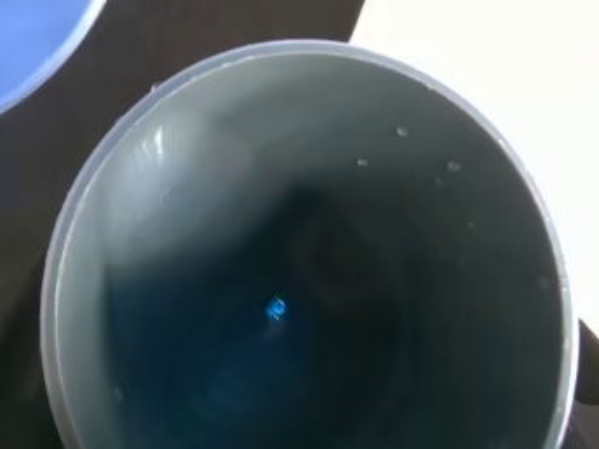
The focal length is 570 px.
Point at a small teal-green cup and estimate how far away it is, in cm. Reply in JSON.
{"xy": [307, 279], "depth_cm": 14.1}
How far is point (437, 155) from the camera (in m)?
0.087
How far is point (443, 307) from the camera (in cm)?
10.6
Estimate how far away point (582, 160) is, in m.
0.391
